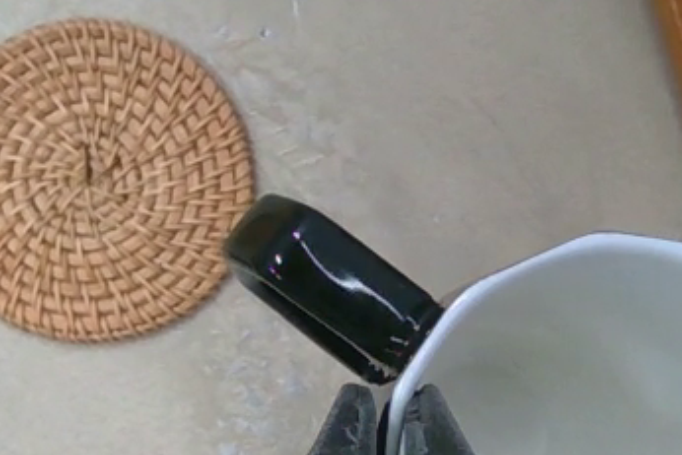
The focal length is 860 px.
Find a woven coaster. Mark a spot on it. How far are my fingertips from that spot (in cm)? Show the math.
Where the fingertips would meet: at (393, 403), depth: about 15.0 cm
Woven coaster: at (87, 144), depth: about 26.4 cm
Ahead = object depth - fingertip depth = 26.4 - 15.0 = 11.4 cm
Right of the fingertips: about -9.6 cm
Down from the fingertips: about -6.8 cm
Straight-line distance = sqrt(ahead^2 + right^2 + down^2) = sqrt(11.4^2 + (-9.6)^2 + (-6.8)^2) = 16.4 cm
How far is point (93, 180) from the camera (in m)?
0.26
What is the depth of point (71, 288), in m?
0.26
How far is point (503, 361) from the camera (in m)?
0.16
